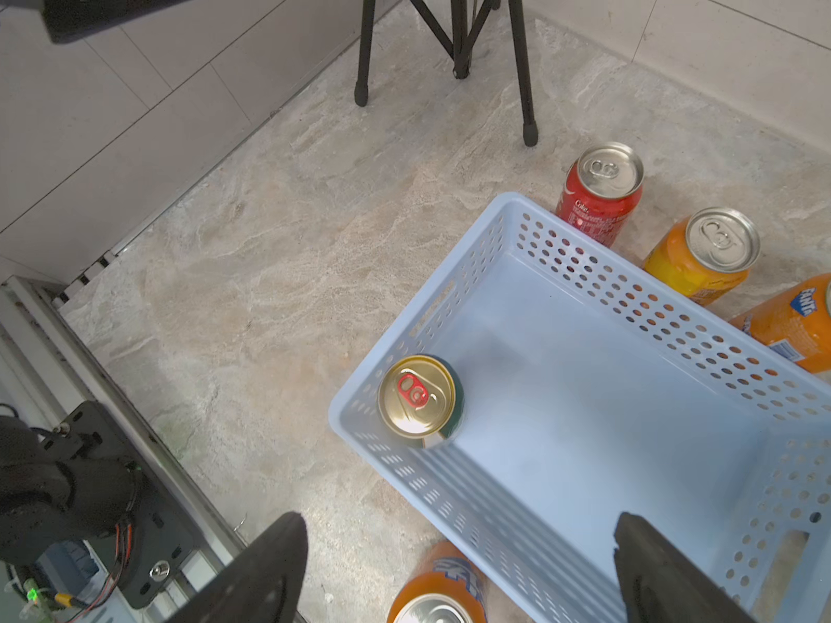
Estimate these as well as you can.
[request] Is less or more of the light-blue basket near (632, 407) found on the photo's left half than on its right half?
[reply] Less
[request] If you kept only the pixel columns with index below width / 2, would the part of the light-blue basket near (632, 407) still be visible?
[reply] No
